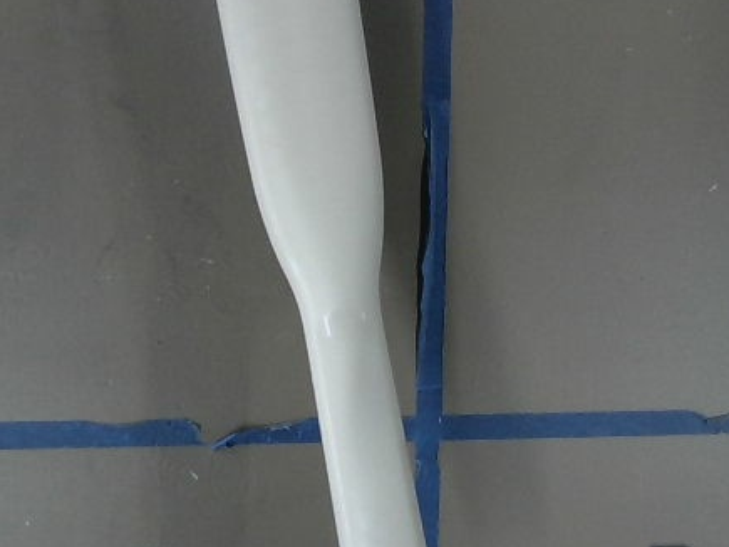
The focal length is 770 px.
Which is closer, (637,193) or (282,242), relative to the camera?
(282,242)

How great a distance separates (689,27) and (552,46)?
51mm

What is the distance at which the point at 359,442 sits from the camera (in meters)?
0.214

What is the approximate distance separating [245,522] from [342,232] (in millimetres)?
128

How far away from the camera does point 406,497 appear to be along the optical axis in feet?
0.702

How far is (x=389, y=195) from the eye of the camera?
27.4 centimetres

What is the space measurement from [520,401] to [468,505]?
44 millimetres

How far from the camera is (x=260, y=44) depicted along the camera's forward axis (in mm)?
213

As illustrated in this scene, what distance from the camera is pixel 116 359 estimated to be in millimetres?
271

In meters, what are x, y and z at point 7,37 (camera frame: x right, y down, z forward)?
(-0.117, -0.077, 0.254)

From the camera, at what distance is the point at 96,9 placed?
256 millimetres

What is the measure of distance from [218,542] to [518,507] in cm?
11.3

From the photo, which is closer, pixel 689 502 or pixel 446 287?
pixel 446 287

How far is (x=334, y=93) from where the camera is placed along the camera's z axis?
8.49 inches

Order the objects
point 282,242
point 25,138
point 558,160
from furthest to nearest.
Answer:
point 558,160 > point 25,138 > point 282,242

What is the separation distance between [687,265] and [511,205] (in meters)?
0.072

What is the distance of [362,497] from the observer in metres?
0.212

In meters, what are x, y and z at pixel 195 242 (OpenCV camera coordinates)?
(-0.059, -0.011, 0.269)

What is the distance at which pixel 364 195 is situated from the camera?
0.723 feet

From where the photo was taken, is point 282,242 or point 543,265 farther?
point 543,265

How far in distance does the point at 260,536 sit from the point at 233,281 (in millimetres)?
96

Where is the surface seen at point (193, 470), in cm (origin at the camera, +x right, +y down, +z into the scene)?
(-6.2, 7.1, 27.9)

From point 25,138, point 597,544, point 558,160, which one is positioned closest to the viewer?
point 25,138
